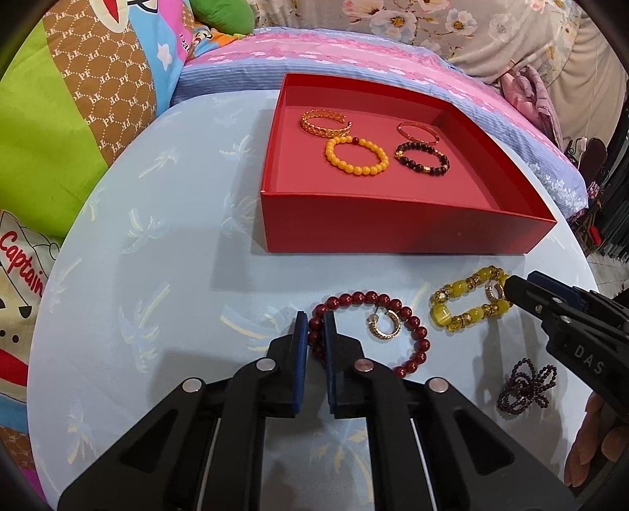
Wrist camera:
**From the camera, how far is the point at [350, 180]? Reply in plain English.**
The distance from the camera to the point at [350, 180] is 19.2 cm.

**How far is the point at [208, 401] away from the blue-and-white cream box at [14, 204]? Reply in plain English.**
The camera can't see the blue-and-white cream box from here.

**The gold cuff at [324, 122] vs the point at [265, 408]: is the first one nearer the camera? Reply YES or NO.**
NO.

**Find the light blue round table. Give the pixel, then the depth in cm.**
[177, 256], 14.0 cm

